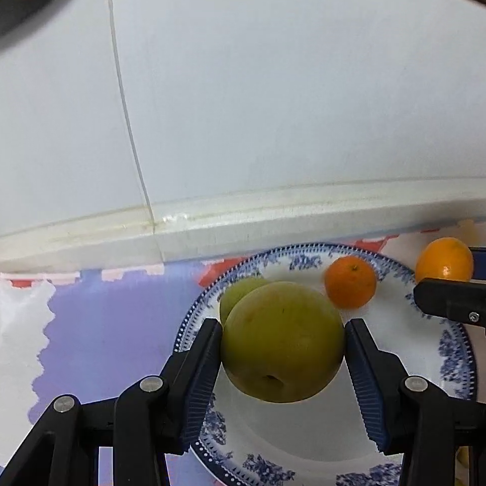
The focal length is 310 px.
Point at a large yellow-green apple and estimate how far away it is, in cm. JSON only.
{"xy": [282, 335], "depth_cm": 10.0}
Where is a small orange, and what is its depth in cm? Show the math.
Pixel: (349, 281)
Opposite edges: (331, 263), (368, 300)
Apparent size = sqrt((368 - 331)^2 + (300 - 263)^2) = 52 px
Actual size: about 4.0 cm
Distance from the camera = focal length * actual size / apparent size = 310 * 4.0 / 52 = 23.8 cm
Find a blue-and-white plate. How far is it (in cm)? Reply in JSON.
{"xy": [307, 458], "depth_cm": 15.4}
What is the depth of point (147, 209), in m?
0.243
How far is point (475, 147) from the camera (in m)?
0.265
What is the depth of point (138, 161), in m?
0.213
